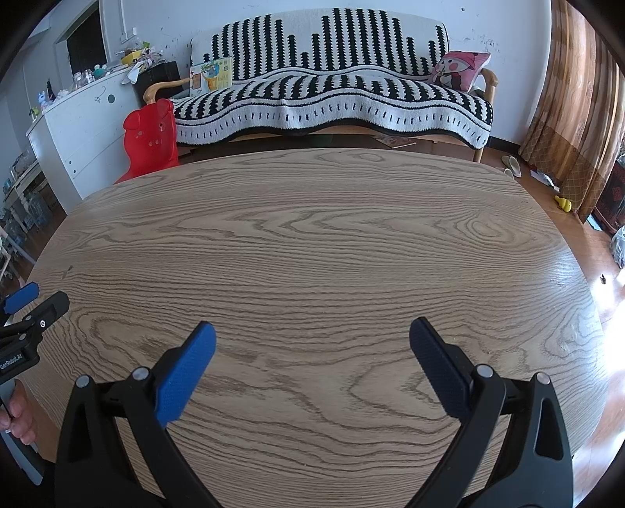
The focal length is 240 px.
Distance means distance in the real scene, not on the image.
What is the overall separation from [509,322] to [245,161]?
46.0 cm

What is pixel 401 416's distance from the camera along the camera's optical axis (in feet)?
0.470

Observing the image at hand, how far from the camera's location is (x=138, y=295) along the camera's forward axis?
0.753ft

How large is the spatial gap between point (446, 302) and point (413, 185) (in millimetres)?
192

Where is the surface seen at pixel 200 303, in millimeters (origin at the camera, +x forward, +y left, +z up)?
(220, 114, -48)

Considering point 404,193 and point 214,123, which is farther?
point 214,123

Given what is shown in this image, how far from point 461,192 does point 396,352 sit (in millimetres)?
275

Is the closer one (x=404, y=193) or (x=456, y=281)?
(x=456, y=281)

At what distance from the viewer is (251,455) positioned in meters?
0.130

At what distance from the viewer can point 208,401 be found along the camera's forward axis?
15.8 cm

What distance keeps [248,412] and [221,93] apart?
3.795ft

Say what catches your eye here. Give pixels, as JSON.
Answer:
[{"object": "small yellow toy", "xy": [563, 203]}]

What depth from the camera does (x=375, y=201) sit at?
11.89 inches

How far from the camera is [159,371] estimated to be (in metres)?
0.063

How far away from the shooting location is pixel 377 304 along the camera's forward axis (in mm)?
209

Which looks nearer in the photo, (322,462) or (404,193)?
(322,462)

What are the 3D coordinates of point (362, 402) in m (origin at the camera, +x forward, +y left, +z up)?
(0.155, -0.037, -0.111)

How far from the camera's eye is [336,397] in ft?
0.524
